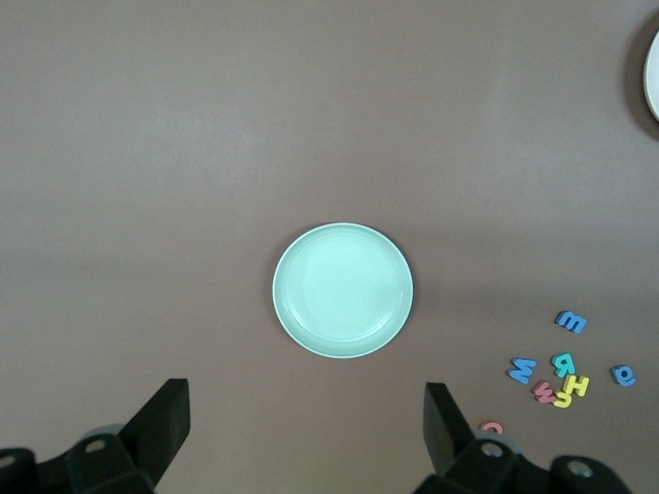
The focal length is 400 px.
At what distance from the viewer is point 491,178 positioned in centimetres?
56.1

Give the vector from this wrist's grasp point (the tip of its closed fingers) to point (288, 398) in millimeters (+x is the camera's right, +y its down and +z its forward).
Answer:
(-58, 169, 460)

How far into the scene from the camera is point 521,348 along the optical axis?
0.604 meters

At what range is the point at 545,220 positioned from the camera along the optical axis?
570 millimetres

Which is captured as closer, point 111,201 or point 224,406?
point 111,201

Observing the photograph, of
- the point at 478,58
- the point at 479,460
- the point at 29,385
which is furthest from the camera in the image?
the point at 29,385

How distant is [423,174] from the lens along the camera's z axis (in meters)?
0.562

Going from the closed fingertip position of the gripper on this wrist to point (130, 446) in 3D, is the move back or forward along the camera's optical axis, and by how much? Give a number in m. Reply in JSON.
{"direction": "back", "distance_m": 0.052}

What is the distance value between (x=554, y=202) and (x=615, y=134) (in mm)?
120

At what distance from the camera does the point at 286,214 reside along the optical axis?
1.886 feet

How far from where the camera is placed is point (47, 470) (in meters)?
0.102

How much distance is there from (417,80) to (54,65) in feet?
1.639

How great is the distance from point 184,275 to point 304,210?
204mm

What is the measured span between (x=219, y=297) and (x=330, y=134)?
0.948ft

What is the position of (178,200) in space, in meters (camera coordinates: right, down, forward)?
(-0.222, -0.074, 0.574)

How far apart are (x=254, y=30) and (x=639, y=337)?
28.14 inches

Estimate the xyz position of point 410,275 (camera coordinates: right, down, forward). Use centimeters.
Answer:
(10.8, 3.4, 55.7)

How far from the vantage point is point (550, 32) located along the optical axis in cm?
52.7

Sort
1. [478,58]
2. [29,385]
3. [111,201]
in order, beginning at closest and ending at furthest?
[478,58] → [111,201] → [29,385]

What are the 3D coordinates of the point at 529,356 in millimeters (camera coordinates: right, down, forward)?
(301, 161, 606)

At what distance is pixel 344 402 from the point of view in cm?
62.4

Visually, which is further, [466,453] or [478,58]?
[478,58]

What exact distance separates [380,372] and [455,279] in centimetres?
18.2

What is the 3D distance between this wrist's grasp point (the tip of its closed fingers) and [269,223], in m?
0.433

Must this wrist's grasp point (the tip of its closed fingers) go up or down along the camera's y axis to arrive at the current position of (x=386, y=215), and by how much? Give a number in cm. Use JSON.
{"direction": "up", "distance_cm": 11.3}

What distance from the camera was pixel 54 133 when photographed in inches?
22.06
